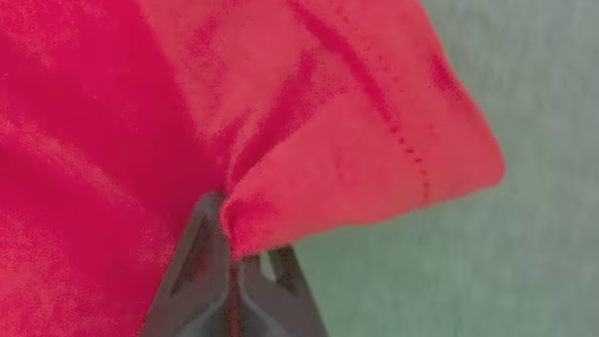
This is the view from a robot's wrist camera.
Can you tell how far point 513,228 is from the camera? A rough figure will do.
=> 14 centimetres
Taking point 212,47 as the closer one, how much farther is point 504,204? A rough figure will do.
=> 3 centimetres
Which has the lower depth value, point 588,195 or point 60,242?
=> Point 60,242
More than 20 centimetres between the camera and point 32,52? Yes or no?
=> No
